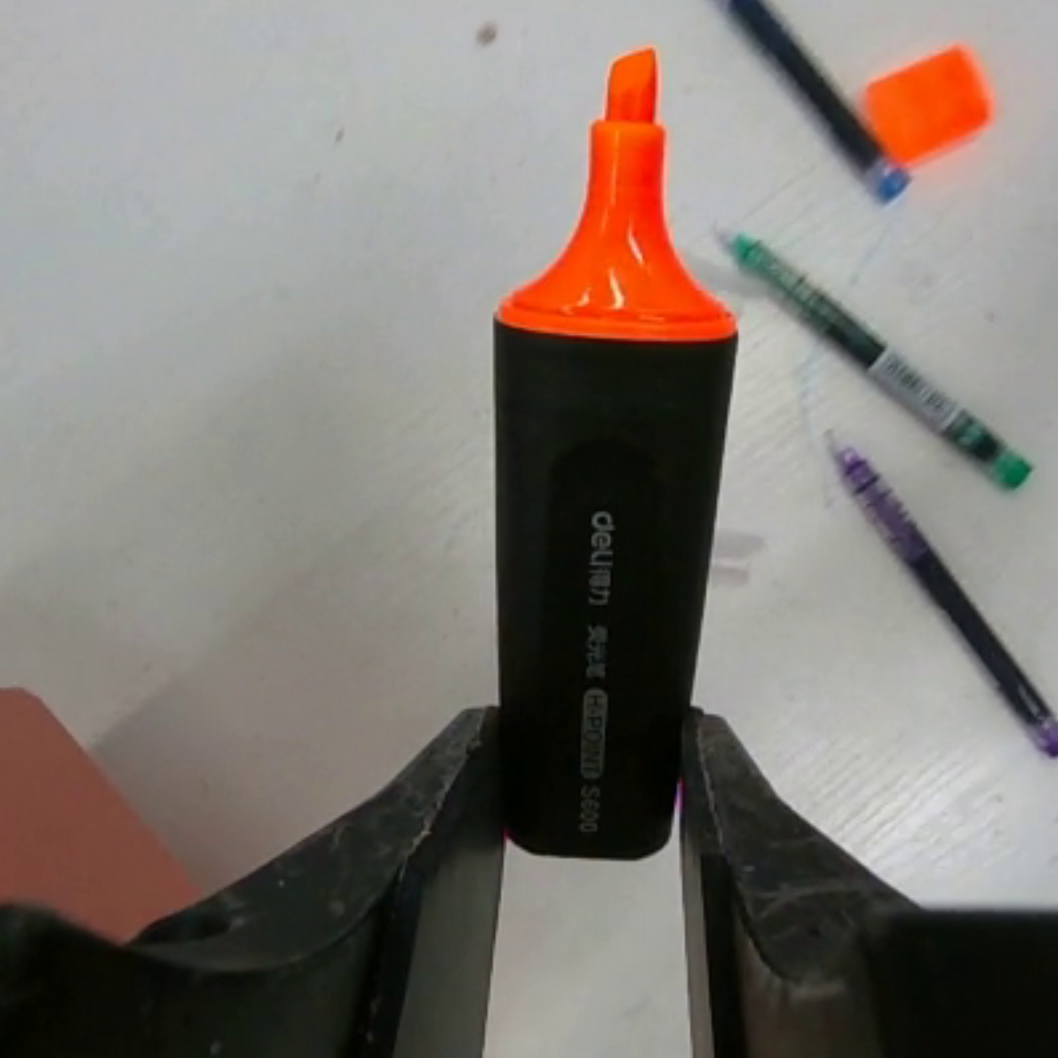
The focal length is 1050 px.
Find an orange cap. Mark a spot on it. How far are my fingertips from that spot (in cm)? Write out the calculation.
Where the fingertips would meet: pixel (595, 738), depth ≈ 14.9 cm
Orange cap: pixel (928, 105), depth ≈ 31.7 cm
Forward = object depth - fingertip depth = 31.7 - 14.9 = 16.8 cm
Right of the fingertips ≈ 9.6 cm
Down from the fingertips ≈ -17.4 cm
Straight-line distance = sqrt(forward^2 + right^2 + down^2) = sqrt(16.8^2 + 9.6^2 + (-17.4)^2) = 26.0 cm
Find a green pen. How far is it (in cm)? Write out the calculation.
Pixel: (886, 369)
Edges: (721, 233), (1024, 481)
Apparent size = sqrt((1024 - 721)^2 + (481 - 233)^2) = 392 px
Real size ≈ 12.1 cm
Depth = focal length * real size / apparent size = 1050 * 12.1 / 392 = 32.4 cm
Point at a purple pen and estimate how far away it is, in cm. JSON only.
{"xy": [910, 544], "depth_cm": 32.1}
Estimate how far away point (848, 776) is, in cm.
32.8
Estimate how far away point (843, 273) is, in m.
0.33
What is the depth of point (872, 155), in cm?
32.0
